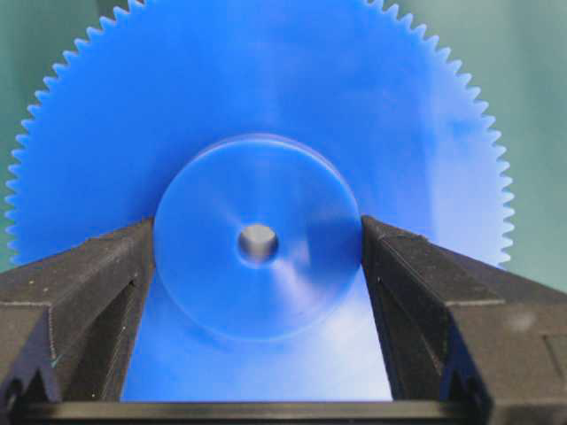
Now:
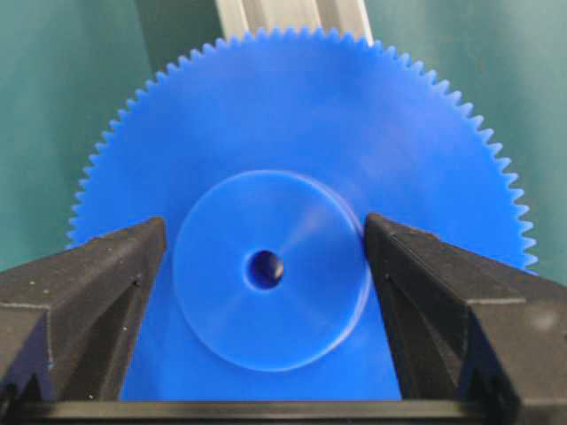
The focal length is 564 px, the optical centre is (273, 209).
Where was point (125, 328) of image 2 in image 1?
on the gripper
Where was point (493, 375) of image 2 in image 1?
on the gripper
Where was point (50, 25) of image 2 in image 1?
out of view
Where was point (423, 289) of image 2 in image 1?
on the gripper
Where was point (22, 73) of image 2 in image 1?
out of view
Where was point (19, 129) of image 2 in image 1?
out of view
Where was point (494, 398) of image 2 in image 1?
on the gripper
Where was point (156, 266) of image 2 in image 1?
moved
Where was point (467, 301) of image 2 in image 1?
on the gripper
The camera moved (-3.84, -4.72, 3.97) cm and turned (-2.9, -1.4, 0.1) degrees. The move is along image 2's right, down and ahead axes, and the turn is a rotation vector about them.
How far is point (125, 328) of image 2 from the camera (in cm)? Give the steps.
Same point in image 1: it moves with the camera, so can't triangulate
Estimated depth ≈ 13.9 cm
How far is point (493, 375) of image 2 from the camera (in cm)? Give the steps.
Same point in image 1: it moves with the camera, so can't triangulate
Estimated depth ≈ 8.6 cm
